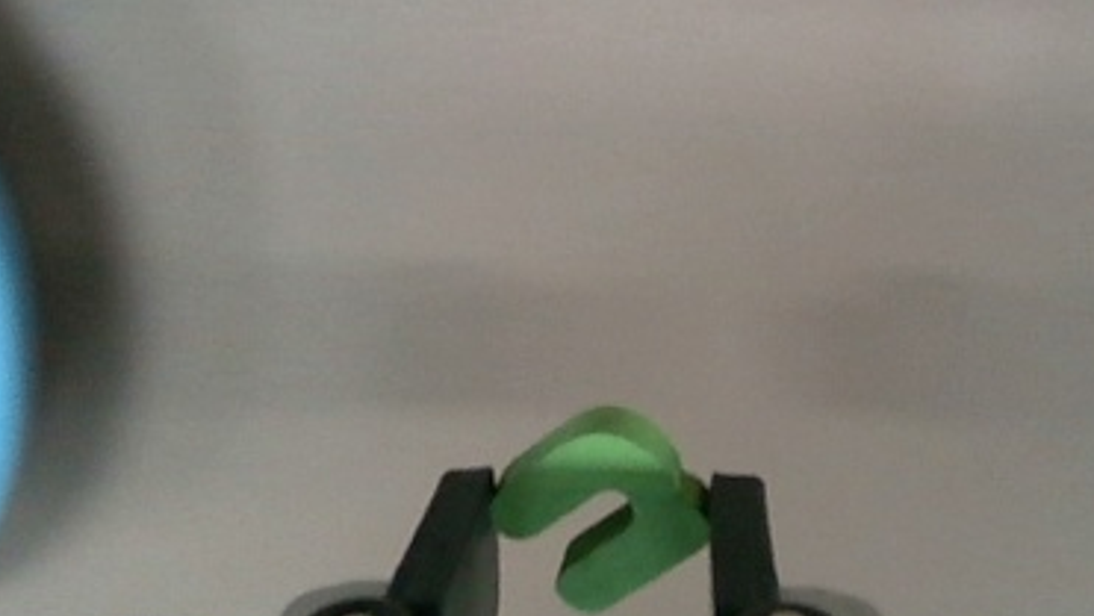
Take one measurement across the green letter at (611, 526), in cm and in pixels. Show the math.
Actual span ≈ 2.4 cm
Edge pixels: (550, 433), (649, 583)
Span in pixels = √((649 - 550)² + (583 - 433)²) = 180 px
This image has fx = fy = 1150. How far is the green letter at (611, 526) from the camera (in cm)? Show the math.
Depth = focal length · actual span / span in pixels = 1150 · 2.4 / 180 = 15.3 cm
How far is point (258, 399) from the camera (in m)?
0.250
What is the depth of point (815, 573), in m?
0.249
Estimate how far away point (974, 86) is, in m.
0.215
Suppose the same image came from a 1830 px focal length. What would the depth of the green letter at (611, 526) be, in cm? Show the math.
Depth = focal length · actual span / span in pixels = 1830 · 2.4 / 180 = 24.4 cm
